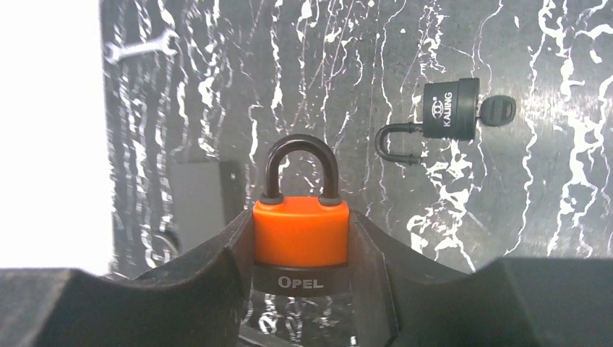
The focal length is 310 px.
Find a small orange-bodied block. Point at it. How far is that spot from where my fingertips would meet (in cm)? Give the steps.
Where the fingertips would meet: at (303, 216), depth: about 14.9 cm
Small orange-bodied block: at (301, 228), depth: about 12.9 cm
Forward = object depth - fingertip depth = 12.9 - 14.9 = -2.0 cm
Right of the fingertips: about -0.1 cm
Down from the fingertips: about 0.2 cm
Total distance = sqrt(forward^2 + right^2 + down^2) = sqrt((-2.0)^2 + (-0.1)^2 + 0.2^2) = 2.0 cm
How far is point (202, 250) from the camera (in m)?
0.095
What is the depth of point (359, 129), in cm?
36.5
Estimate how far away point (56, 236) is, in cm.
59.2
